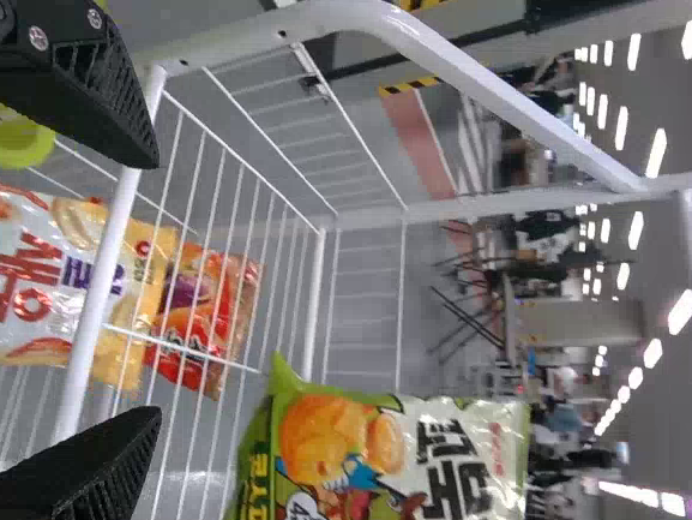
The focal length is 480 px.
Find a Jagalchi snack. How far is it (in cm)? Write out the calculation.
Position in the image: (360, 483)
Edges: (237, 457), (524, 512)
Size in the image = √((524 − 237)² + (512 − 457)²) = 292 px
True size ≈ 22.7 cm
Depth = focal length × true size / size in the image = 480 × 22.7 / 292 = 37.3 cm
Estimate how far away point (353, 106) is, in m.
3.06
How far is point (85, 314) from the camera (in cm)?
25.9
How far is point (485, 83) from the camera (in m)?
0.31
